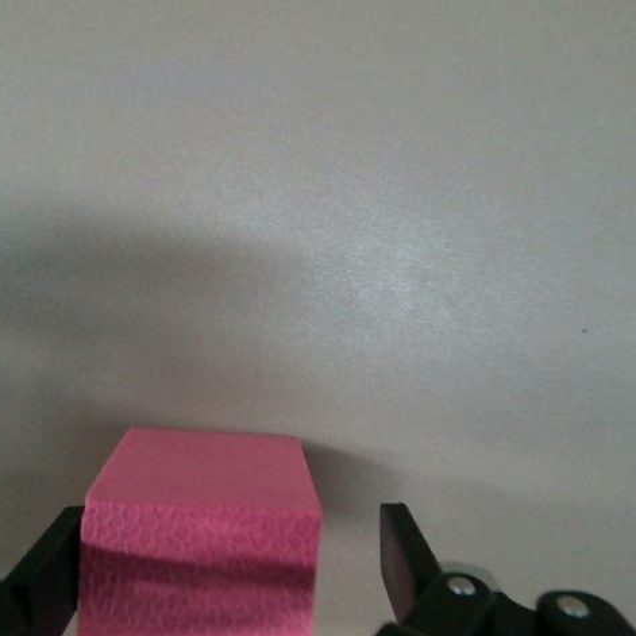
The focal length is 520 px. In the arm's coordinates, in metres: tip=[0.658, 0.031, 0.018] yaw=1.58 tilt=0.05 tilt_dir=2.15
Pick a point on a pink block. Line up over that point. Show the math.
Pink block: pixel (201, 532)
Spot straight below the gripper: (237, 516)
Offset right in the image ≈ -0.008 m
Offset up in the image ≈ 0.012 m (measured in the arm's xy plane; from this camera angle, the point appears below the landing spot)
Image right, in the arm's axes = (cos(yaw), sin(yaw)) = (cos(1.58), sin(1.58)) = (-0.009, 1.000)
Image up, in the arm's axes = (-sin(yaw), cos(yaw)) = (-1.000, -0.009)
Move = offset right · image right + offset up · image up = -0.008 · (-0.009, 1.000) + 0.012 · (-1.000, -0.009) = (-0.012, -0.008) m
New position = tip + move = (0.658, 0.031) + (-0.012, -0.008) = (0.646, 0.023) m
Distance to move = √((-0.012)² + (-0.008)²) = 0.014 m
Lined up to begin with (within 0.02 m)? 0.014 < 0.02, so yes
